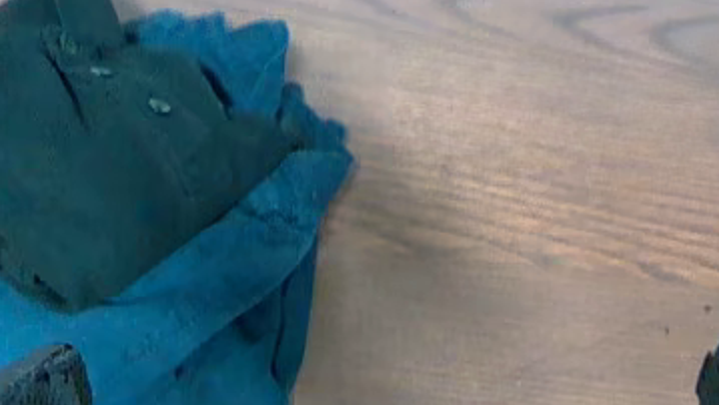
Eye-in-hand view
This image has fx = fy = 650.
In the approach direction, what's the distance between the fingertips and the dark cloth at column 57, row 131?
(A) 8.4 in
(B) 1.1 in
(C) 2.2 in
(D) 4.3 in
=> (A)
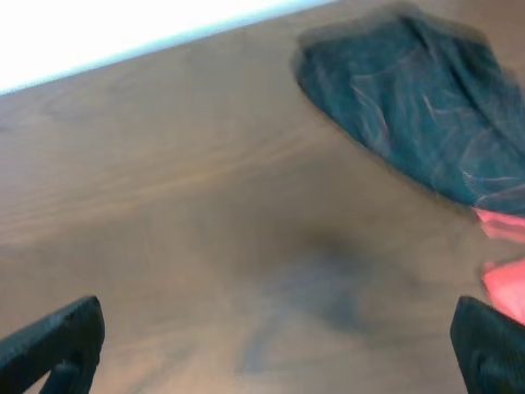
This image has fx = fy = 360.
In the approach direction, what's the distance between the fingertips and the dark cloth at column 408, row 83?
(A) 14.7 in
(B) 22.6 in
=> (A)
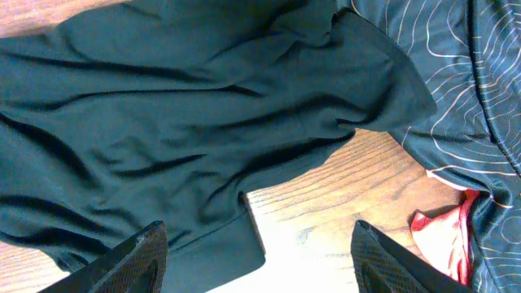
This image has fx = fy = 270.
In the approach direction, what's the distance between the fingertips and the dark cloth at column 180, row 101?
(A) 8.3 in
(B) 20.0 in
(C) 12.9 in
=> (A)
